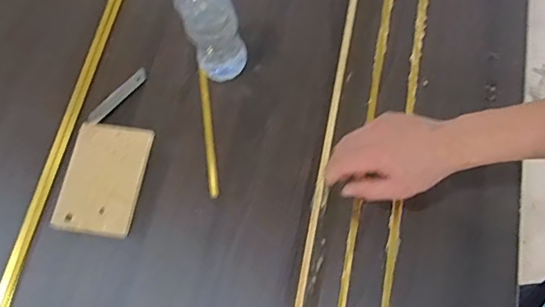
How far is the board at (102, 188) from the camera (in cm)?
64.4
